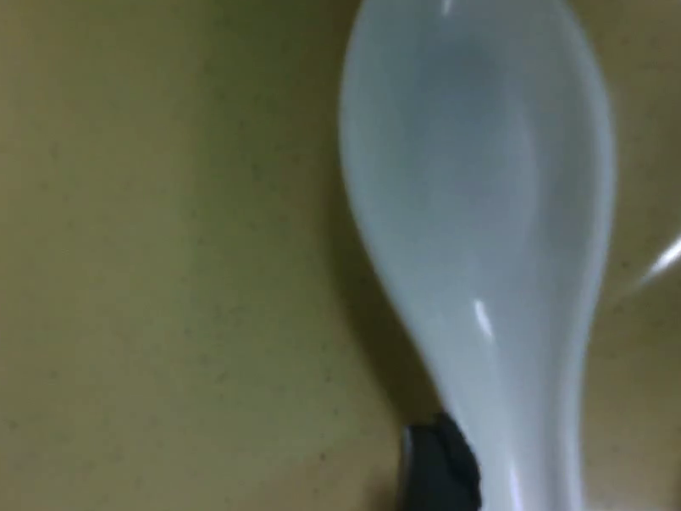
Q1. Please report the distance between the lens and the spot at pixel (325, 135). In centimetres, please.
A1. It's 12.6 cm away.

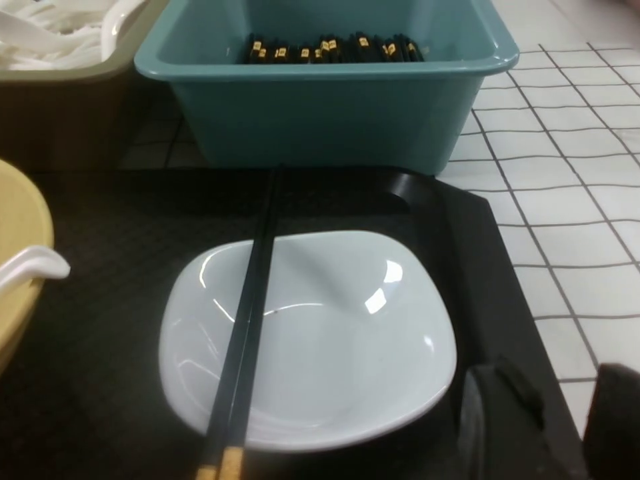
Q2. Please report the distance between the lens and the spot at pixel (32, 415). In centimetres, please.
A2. It's 27.3 cm away.

